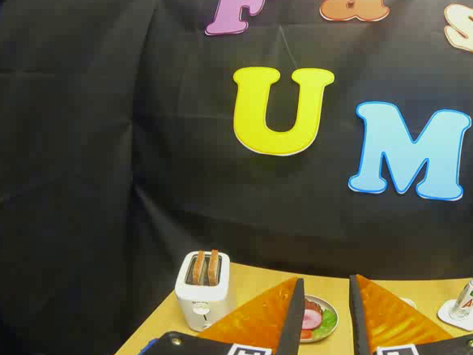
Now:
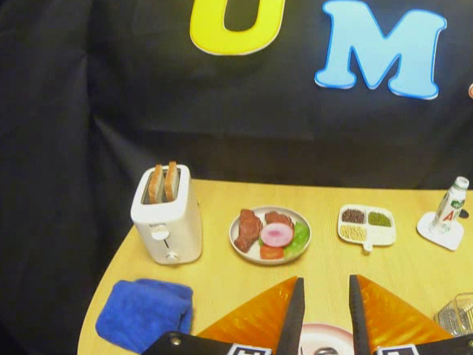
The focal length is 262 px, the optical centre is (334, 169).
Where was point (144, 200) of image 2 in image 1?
[187, 280]
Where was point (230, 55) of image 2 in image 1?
[271, 155]
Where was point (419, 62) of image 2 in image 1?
[445, 165]
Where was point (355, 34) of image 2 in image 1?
[386, 139]
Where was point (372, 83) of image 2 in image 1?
[402, 188]
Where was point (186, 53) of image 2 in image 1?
[230, 145]
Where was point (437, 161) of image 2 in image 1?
[461, 252]
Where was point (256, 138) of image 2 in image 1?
[292, 232]
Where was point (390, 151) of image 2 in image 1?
[417, 246]
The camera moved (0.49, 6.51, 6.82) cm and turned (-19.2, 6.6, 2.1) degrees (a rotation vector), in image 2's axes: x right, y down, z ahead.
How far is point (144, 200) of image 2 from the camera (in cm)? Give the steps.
Same point in image 1: (187, 280)
Lens distortion: too large to triangulate
Depth by eye ≈ 40.6 cm
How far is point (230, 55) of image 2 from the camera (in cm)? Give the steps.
Same point in image 1: (271, 155)
Lens distortion: too large to triangulate
Depth by eye ≈ 58.1 cm
